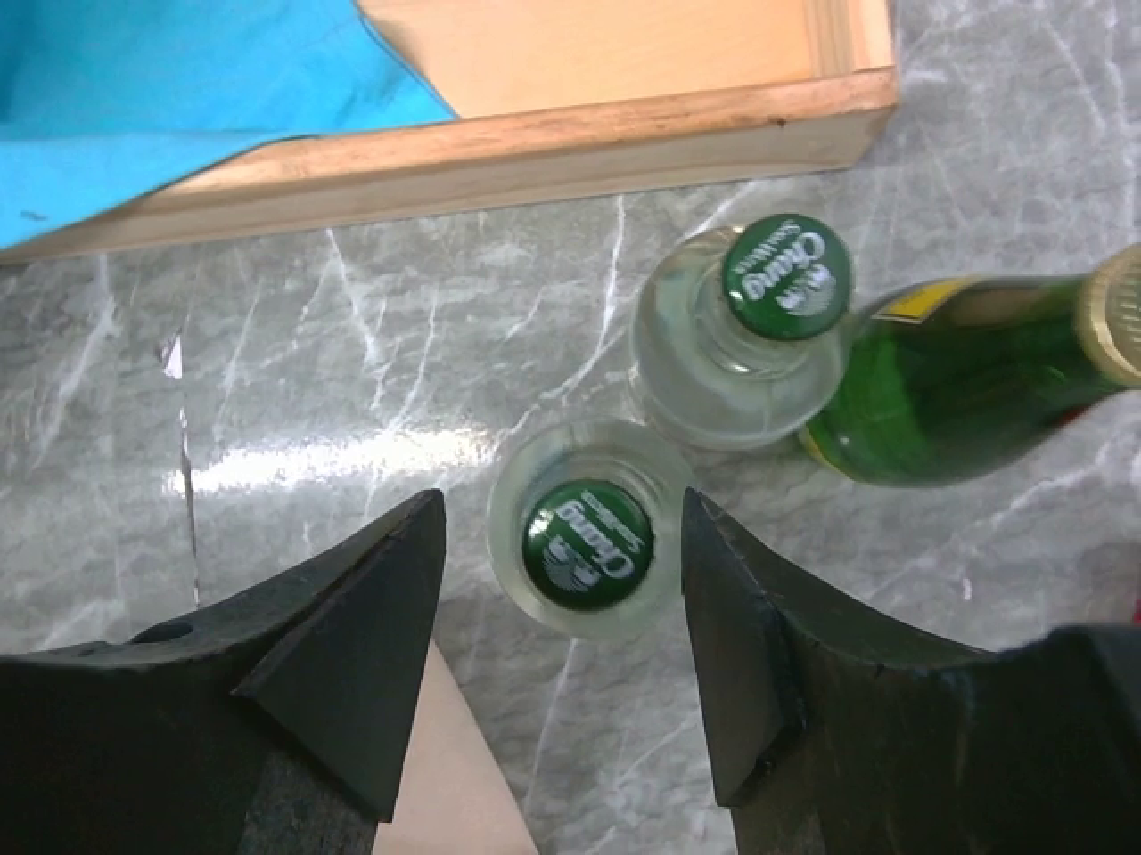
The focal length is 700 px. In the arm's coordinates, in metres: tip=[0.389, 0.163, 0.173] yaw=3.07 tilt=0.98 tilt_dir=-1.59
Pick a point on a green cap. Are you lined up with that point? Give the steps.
Green cap: at (787, 275)
Where the gripper would land if lowered vertically: (559, 510)
Offset right in the image ≈ 0.047 m
Offset up in the image ≈ 0.047 m
Image right, in the arm's axes = (cos(yaw), sin(yaw)) = (cos(3.07), sin(3.07)) = (-0.997, 0.072)
Image up, in the arm's axes = (-sin(yaw), cos(yaw)) = (-0.072, -0.997)
Move = offset right × image right + offset up × image up = 0.047 × (-0.997, 0.072) + 0.047 × (-0.072, -0.997) = (-0.050, -0.043) m
Target = tip + move = (0.389, 0.163) + (-0.050, -0.043) = (0.339, 0.120) m
Length of the move = √((-0.050)² + (-0.043)²) = 0.066 m
Lined up (within 0.02 m)? 0.066 ≥ 0.02, so no
